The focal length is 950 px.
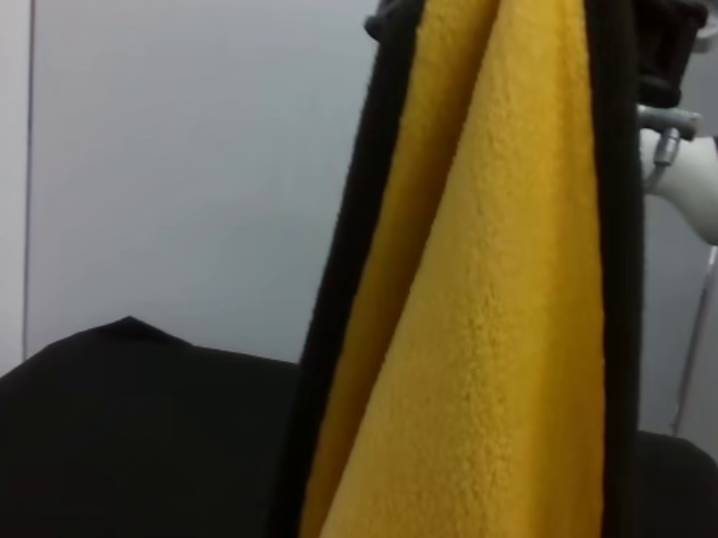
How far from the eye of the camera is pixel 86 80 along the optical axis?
30.05 inches

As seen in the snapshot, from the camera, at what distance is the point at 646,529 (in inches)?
24.70

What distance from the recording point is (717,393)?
1.119m

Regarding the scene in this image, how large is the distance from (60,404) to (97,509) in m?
0.146

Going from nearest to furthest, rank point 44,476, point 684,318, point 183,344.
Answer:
point 44,476 → point 183,344 → point 684,318

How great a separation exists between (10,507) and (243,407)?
0.676 feet

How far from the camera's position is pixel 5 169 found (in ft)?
2.468

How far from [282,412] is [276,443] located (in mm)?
51

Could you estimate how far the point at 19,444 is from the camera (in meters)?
0.645

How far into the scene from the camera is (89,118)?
30.43 inches

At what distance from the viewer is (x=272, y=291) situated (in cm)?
82.3

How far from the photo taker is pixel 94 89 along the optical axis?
766mm

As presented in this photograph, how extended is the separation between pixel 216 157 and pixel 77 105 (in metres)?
0.117

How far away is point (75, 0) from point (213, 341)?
0.302m

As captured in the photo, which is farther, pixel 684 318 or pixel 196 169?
pixel 684 318

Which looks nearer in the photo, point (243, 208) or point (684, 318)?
point (243, 208)

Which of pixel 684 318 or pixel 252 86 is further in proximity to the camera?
pixel 684 318

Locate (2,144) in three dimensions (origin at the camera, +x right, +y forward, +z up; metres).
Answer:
(-0.276, 0.743, 0.097)

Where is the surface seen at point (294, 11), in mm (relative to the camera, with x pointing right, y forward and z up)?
(-50, 749, 202)

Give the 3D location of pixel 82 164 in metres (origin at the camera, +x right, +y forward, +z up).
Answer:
(-0.227, 0.784, 0.086)

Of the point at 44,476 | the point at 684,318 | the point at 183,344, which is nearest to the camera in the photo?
the point at 44,476

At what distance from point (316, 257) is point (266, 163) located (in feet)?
0.300

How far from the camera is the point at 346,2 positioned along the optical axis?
74.8 cm
